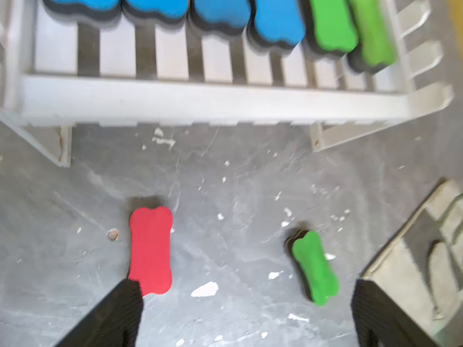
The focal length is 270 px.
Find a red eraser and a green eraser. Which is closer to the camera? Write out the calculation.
Red eraser: pixel (152, 222), depth ~ 25.2 cm
Green eraser: pixel (373, 55), depth ~ 22.0 cm
Compare the depths: 22.0 < 25.2
Closer to the camera: green eraser
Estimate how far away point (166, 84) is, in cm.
15.9
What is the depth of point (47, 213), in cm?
24.1
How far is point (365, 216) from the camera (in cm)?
37.4
